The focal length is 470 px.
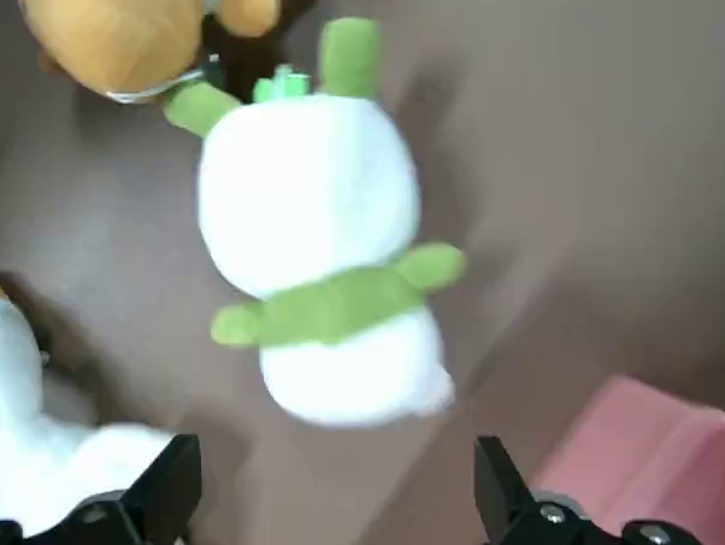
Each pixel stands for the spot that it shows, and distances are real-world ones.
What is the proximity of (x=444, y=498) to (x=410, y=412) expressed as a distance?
0.07 meters

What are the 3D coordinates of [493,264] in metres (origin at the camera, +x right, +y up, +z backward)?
(0.094, 0.006, -0.334)

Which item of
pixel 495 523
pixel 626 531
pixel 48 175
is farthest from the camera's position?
pixel 48 175

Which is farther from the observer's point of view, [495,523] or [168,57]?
[168,57]

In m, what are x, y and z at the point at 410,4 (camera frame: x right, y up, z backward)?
(0.033, 0.188, -0.326)

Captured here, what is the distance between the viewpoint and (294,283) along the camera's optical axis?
254 millimetres

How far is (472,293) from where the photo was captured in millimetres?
336

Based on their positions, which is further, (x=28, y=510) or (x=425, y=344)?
(x=28, y=510)

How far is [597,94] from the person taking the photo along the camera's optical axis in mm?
321

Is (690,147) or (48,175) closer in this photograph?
(690,147)

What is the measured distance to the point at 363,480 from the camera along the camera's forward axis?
1.147 ft

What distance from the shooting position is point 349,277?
0.828ft

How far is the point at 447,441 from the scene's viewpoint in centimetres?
34.3

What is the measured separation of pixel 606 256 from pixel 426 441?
0.19 meters

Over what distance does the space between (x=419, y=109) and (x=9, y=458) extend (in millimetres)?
353

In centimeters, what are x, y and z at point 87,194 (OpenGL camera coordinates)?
(-20.7, 5.8, -35.0)

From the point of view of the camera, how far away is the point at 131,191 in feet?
1.14

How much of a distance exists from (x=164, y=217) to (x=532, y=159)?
271 millimetres

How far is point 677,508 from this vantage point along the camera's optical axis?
0.758 ft

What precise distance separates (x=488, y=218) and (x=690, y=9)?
194mm

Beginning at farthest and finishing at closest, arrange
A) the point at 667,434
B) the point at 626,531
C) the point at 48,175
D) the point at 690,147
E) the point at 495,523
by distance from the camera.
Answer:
the point at 48,175 → the point at 690,147 → the point at 667,434 → the point at 495,523 → the point at 626,531

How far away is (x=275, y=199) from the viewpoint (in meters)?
0.25

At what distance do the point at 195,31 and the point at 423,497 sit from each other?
34.7cm
